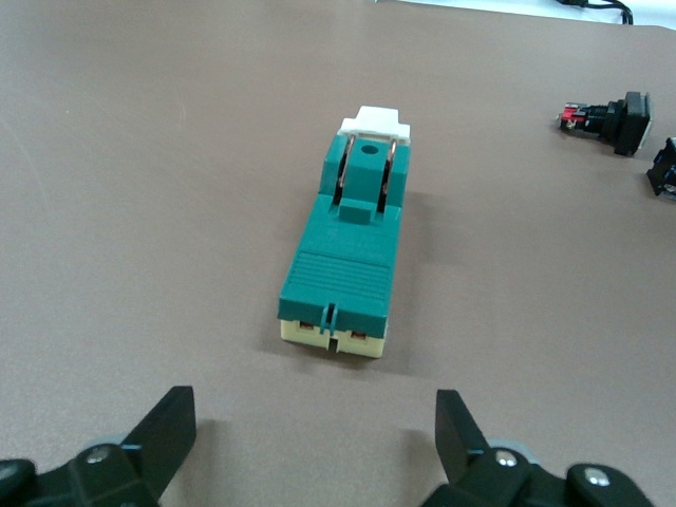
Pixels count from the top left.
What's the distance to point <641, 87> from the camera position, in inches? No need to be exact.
Looks like 17 inches.
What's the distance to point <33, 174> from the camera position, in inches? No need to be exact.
Looks like 10 inches.
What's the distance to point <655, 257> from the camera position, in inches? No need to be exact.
Looks like 9 inches.
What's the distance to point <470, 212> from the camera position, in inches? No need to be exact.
Looks like 10 inches.
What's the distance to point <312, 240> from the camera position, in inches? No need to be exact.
Looks like 7 inches.
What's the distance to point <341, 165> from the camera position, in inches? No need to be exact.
Looks like 8 inches.
